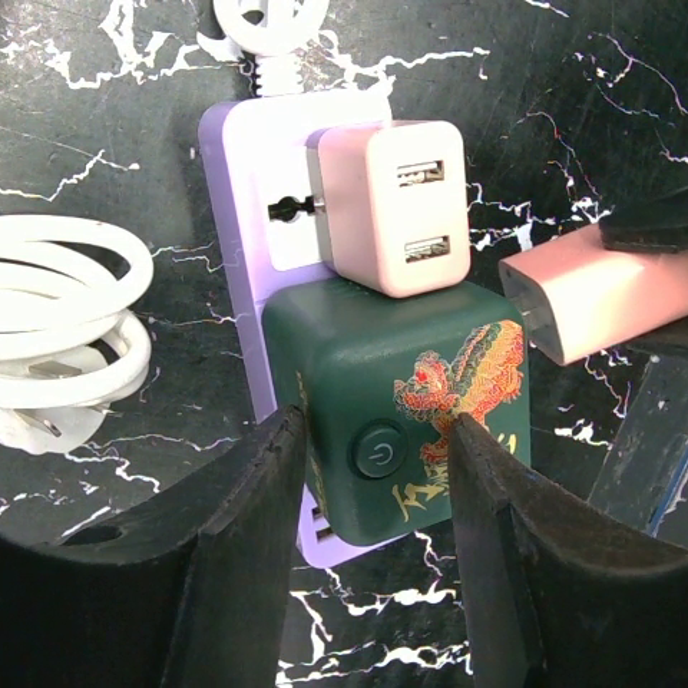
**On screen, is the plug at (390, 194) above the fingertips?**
yes

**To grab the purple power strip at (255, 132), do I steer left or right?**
left

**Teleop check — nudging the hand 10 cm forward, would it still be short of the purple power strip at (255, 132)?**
no

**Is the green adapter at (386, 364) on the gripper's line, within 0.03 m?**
yes

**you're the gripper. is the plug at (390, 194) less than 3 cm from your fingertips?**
no

